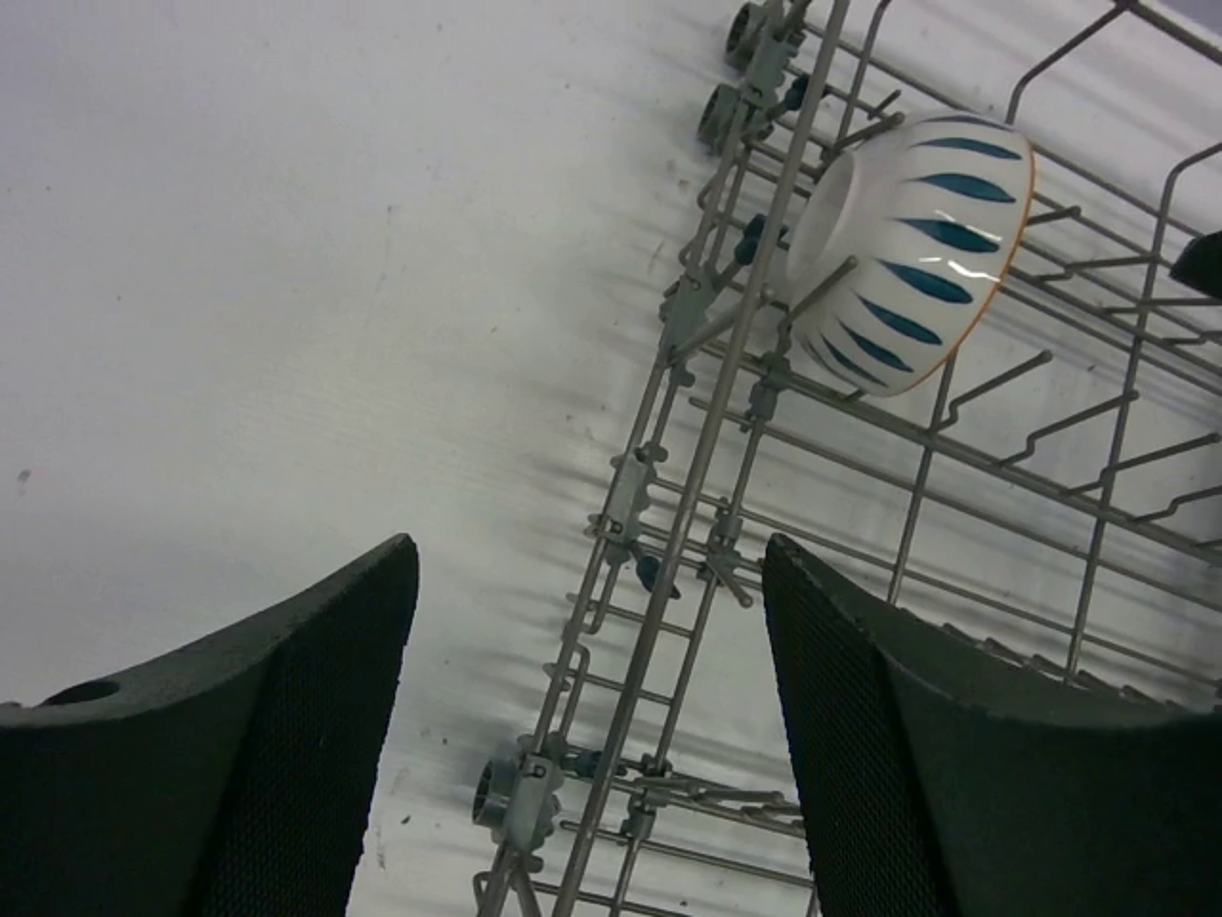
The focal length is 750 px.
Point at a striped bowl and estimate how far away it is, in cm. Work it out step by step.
Location: (917, 249)
Opposite edges: (812, 197), (995, 289)
Size in pixels = sqrt((995 - 812)**2 + (289 - 197)**2) = 205 px
Physical size ~ 7.5 cm
Depth = focal length * physical size / size in pixels = 750 * 7.5 / 205 = 27.4 cm
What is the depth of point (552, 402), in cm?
35.5
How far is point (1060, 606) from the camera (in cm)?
41.2
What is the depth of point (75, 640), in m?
0.30
